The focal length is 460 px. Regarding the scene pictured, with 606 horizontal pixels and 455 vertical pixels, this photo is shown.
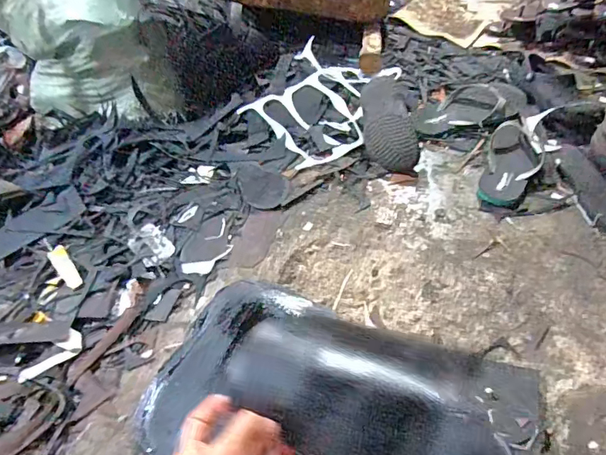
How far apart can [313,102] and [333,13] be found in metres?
0.30

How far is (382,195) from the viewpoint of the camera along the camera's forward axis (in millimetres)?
898

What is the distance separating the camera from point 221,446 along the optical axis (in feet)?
1.13

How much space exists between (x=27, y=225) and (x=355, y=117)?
2.293 feet

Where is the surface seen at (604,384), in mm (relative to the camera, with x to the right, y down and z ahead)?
(428, 223, 622)

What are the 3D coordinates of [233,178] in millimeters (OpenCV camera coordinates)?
(-146, -104, 984)

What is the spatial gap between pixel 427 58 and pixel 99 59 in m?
0.80

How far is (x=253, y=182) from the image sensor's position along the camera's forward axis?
96.7cm

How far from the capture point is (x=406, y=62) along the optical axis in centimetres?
119.4

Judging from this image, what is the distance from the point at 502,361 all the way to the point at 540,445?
0.13m

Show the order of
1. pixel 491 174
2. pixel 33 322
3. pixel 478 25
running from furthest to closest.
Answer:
pixel 478 25 → pixel 491 174 → pixel 33 322

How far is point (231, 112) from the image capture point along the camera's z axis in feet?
3.59

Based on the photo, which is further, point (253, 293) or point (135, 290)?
point (135, 290)

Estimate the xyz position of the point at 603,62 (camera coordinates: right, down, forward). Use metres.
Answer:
(0.757, -0.417, 1.103)

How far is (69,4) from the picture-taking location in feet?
3.23

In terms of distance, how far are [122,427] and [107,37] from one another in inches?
30.22

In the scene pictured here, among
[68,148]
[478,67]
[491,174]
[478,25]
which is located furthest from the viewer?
[478,25]

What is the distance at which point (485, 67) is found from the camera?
3.750ft

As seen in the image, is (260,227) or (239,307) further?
(260,227)

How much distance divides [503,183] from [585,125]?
0.854 feet

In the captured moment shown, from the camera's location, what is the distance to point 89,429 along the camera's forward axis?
685 mm

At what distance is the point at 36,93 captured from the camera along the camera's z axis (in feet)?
3.76

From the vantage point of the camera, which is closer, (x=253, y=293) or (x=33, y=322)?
(x=253, y=293)
